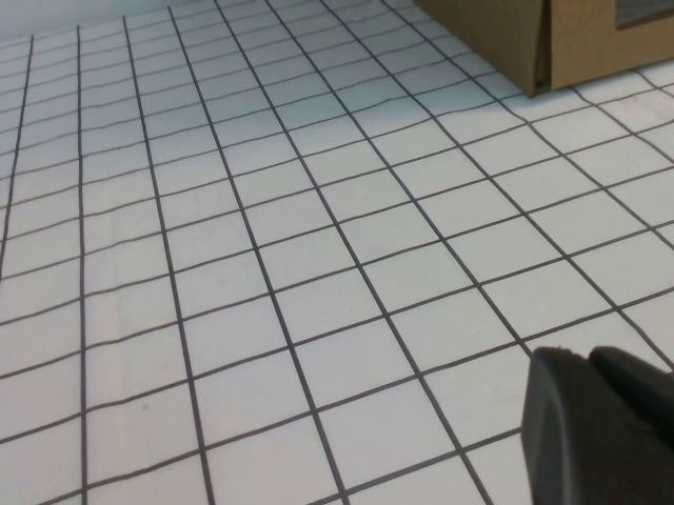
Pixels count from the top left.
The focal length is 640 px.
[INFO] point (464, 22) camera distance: 20 in
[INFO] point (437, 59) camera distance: 20 in
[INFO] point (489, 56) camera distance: 19 in
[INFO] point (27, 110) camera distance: 21 in
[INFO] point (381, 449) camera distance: 10 in
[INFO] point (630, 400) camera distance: 4 in
